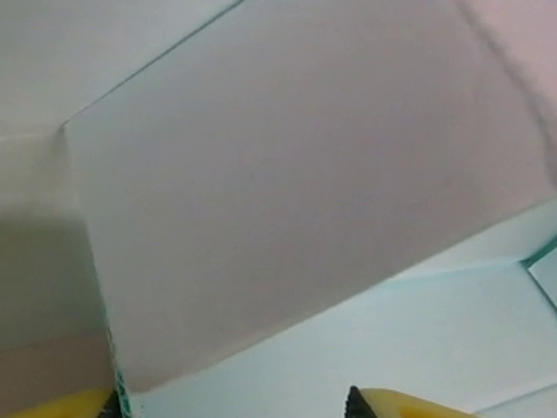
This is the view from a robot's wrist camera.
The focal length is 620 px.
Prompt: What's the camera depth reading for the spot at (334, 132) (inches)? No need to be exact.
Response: 3 inches

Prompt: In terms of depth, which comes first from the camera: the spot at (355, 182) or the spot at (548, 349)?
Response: The spot at (355, 182)

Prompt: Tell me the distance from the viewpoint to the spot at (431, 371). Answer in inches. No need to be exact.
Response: 7 inches

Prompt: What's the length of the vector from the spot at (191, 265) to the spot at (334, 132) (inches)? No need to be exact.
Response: 1 inch

